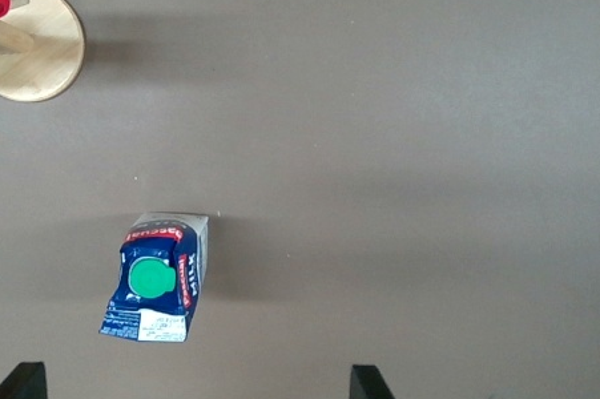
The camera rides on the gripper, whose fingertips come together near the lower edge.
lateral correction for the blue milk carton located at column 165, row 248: left
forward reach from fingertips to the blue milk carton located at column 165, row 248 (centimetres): 25.3
